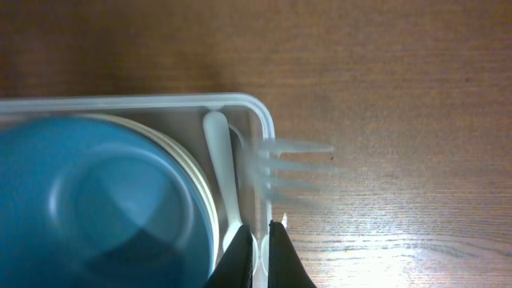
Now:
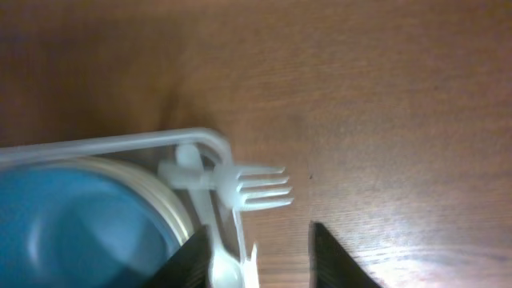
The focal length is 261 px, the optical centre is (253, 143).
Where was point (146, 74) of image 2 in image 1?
[175, 38]
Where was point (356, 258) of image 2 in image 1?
[366, 241]
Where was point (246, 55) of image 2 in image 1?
[280, 28]
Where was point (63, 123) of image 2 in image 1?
[87, 81]
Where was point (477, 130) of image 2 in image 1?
[502, 126]
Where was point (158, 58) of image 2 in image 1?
[190, 22]
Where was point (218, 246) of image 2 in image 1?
[235, 217]
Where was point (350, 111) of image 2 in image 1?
[378, 95]
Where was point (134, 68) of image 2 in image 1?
[164, 30]
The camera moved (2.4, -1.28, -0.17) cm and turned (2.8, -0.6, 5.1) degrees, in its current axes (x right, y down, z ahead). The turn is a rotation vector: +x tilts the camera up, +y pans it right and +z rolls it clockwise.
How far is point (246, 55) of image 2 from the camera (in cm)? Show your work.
Match in image 1: (280, 28)
Lens distortion: small
Without the rotation = (280, 28) rotated by (-2.8, 0.6, -5.1) degrees = (273, 41)
Parallax in x = 273 − 246 = 27 px
Pixels from centre = 273 − 253 = 20 px
Depth = (focal length × move right − pixels from centre × move ahead) ÷ parallax = (261 × 2.4 − 20 × (-0.17)) ÷ 27 = (626.4 − (-3.4)) ÷ 27 = 629.8 ÷ 27 = 23.3 cm
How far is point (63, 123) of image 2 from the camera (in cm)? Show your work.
Match in image 1: (87, 81)
Lens distortion: small
Without the rotation = (87, 81) rotated by (-2.8, 0.6, -5.1) degrees = (88, 109)
Parallax in x = 88 − 63 = 25 px
Pixels from centre = 88 − 253 = -165 px
Depth = (focal length × move right − pixels from centre × move ahead) ÷ parallax = (261 × 2.4 − (-165) × (-0.17)) ÷ 25 = (626.4 − 28.05) ÷ 25 = 598.35 ÷ 25 = 23.9 cm
